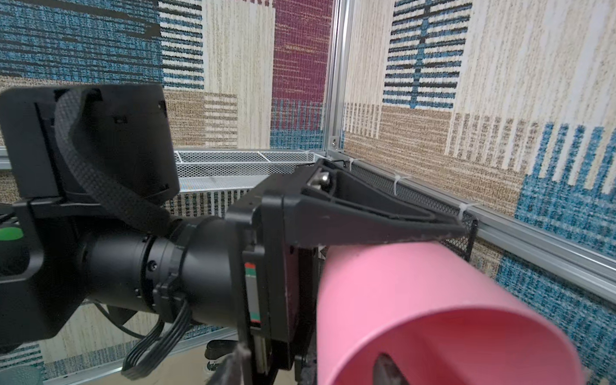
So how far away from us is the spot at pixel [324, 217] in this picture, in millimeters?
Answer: Roughly 120 mm
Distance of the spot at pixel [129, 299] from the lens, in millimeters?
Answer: Roughly 158 mm
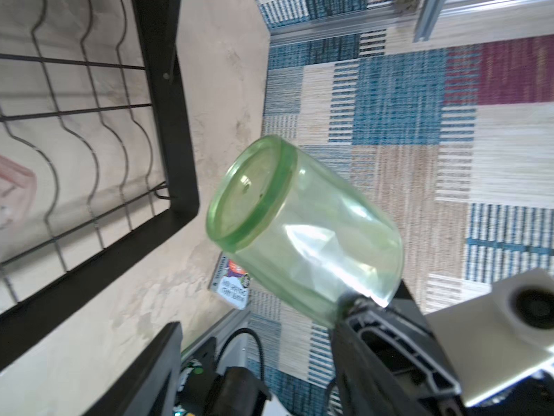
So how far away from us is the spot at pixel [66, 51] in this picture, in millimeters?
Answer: Roughly 178 mm
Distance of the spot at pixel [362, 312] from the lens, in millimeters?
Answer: Roughly 129 mm
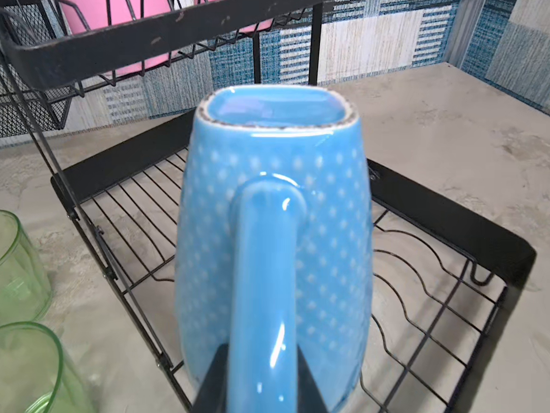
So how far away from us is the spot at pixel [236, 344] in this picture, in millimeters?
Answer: Roughly 68 mm
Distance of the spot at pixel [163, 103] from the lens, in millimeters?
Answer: Roughly 580 mm
